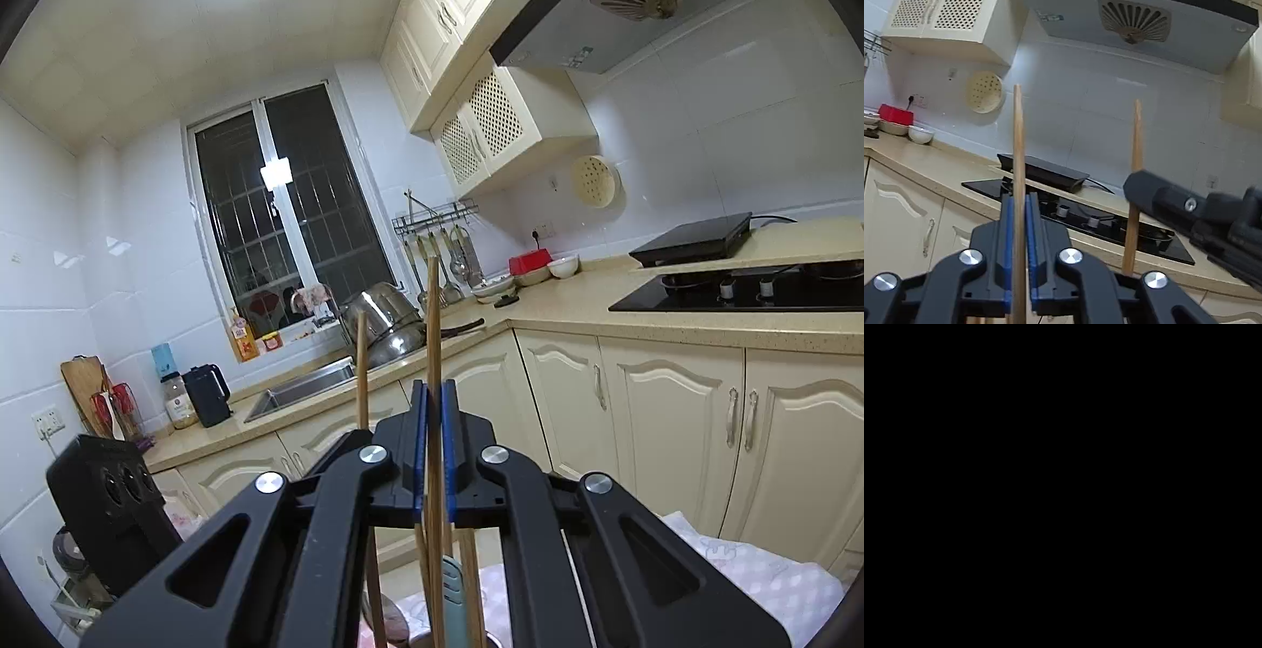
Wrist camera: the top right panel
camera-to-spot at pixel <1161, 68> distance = 1.19 meters
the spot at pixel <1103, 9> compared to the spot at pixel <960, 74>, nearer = the spot at pixel <1103, 9>
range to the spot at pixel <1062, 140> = 1.30 meters
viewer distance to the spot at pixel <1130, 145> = 1.23 meters
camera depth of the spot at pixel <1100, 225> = 0.87 meters
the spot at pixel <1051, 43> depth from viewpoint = 1.31 meters
